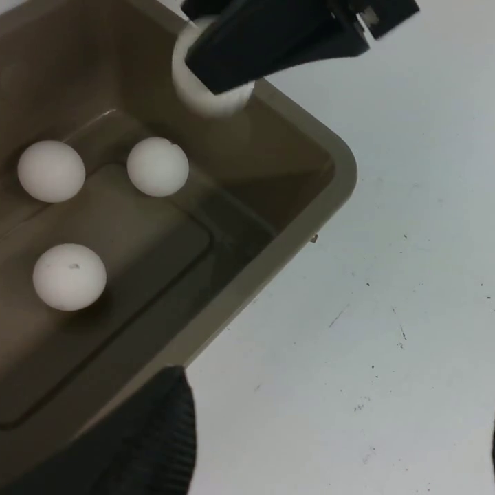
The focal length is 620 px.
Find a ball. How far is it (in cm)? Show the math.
Pixel: (69, 277)
Endpoints: (69, 243), (69, 311)
Span in pixels = 311 - 243 = 68 px
Real span ≈ 4.0 cm
Depth = focal length · real span / span in pixels = 620 · 4.0 / 68 = 36.5 cm
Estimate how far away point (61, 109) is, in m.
0.434
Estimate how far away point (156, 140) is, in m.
0.423
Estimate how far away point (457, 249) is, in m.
0.472
